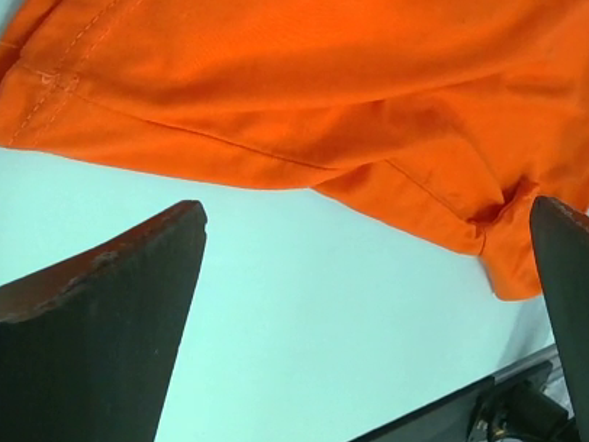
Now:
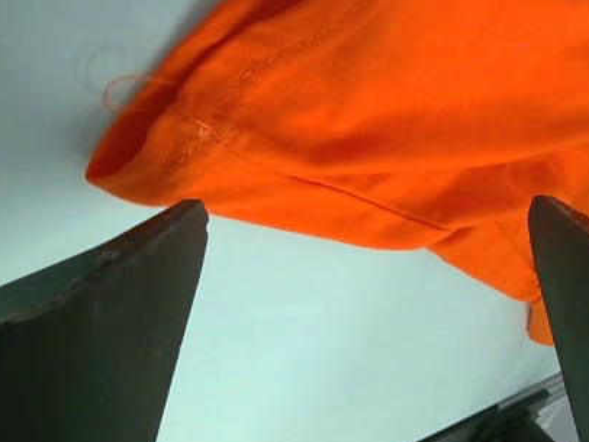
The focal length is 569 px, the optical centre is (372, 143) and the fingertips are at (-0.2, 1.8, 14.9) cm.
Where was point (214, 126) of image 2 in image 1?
[56, 76]
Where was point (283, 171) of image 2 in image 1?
[139, 117]
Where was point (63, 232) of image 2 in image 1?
out of view
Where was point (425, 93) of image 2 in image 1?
[257, 41]
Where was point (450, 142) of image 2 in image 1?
[301, 85]
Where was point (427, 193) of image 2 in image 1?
[303, 138]
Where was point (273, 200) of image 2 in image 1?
[137, 145]
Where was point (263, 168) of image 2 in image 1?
[116, 114]
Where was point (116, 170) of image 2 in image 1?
out of view
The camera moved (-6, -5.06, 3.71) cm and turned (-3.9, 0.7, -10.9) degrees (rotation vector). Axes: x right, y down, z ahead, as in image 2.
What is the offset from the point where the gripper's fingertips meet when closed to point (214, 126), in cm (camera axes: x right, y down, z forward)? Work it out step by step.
Same point in image 1: (56, 76)
Lens distortion: small
With the camera's turn undone = (56, 76) rotated by (3.9, -0.7, 10.9) degrees = (65, -25)
Disparity in y = -25 - 126 = -151 px
Pixels from centre = -25 - 143 = -168 px
Depth = (focal length * move down - pixels from centre * move ahead) / disparity = (569 * (-5.06) - (-168) * 3.71) / (-151) = (-2879.14 - (-623.28)) / (-151) = -2255.86 / (-151) = 14.9 cm
Right of the camera = (x - centre x) * depth / focal length = (214 - 372) * 14.9 / 569 = -4.1 cm
Down from the camera = (y - centre y) * depth / focal length = (126 - 143) * 14.9 / 569 = -0.4 cm
Offset = (right, down, depth) - fingertips = (-4.1, -0.4, 14.9) - (-0.2, 1.8, 14.9) = (-3.9, -2.2, 0.0) cm
Between the fingers? no
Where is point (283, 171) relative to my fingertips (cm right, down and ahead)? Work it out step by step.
Same point in image 1: (139, 117)
Lens distortion: small
With the camera's turn undone = (139, 117) rotated by (3.9, -0.7, 10.9) degrees = (142, 33)
Disparity in x = 142 - 283 = -141 px
Pixels from centre = 142 - 372 = -230 px
Depth = (focal length * move right - pixels from centre * move ahead) / disparity = (569 * (-6) - (-230) * 3.71) / (-141) = (-3414 - (-853.3)) / (-141) = -2560.7 / (-141) = 18.2 cm
Right of the camera = (x - centre x) * depth / focal length = (283 - 372) * 18.2 / 569 = -2.8 cm
Down from the camera = (y - centre y) * depth / focal length = (171 - 143) * 18.2 / 569 = 0.9 cm
Offset = (right, down, depth) - fingertips = (-2.8, 0.9, 18.2) - (-0.2, 1.8, 14.9) = (-2.6, -0.9, 3.3) cm
Between the fingers? no
